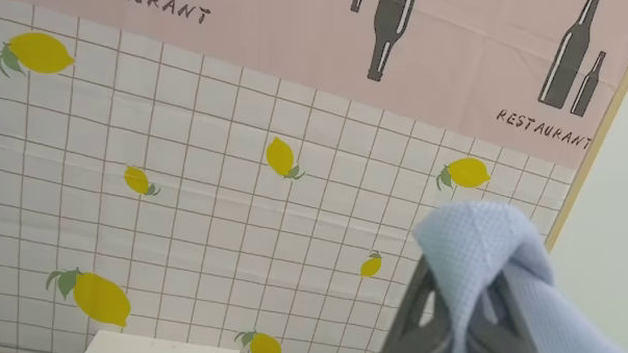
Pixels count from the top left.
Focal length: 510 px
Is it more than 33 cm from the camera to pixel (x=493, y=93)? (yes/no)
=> yes
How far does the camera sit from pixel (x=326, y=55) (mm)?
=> 729 mm
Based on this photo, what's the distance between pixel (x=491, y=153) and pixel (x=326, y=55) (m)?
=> 0.289 m
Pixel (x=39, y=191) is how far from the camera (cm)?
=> 80.2 cm
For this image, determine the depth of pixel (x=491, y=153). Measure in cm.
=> 77.4 cm
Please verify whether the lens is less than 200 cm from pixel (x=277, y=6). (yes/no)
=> yes
